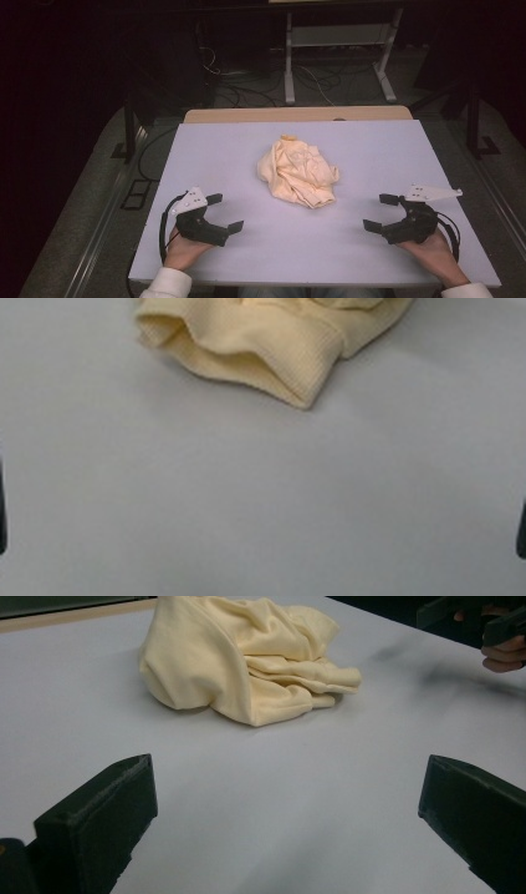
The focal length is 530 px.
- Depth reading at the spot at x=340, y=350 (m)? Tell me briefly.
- The scene depth at the spot at x=340, y=350 is 0.215 m.
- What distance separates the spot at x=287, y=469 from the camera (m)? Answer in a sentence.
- In camera coordinates, the spot at x=287, y=469 has a depth of 0.191 m.
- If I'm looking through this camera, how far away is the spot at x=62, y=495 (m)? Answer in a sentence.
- By my estimate, the spot at x=62, y=495 is 0.196 m from the camera.
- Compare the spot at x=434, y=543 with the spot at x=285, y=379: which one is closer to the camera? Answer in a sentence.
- Comparing the spot at x=434, y=543 with the spot at x=285, y=379, the nearer to the camera is the spot at x=434, y=543.
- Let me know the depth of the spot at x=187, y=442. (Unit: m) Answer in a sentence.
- The z-distance from the camera to the spot at x=187, y=442 is 0.205 m.
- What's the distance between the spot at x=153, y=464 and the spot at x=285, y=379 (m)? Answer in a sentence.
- The straight-line distance between the spot at x=153, y=464 and the spot at x=285, y=379 is 0.060 m.
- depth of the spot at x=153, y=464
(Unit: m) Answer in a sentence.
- The picture puts the spot at x=153, y=464 at a depth of 0.201 m.
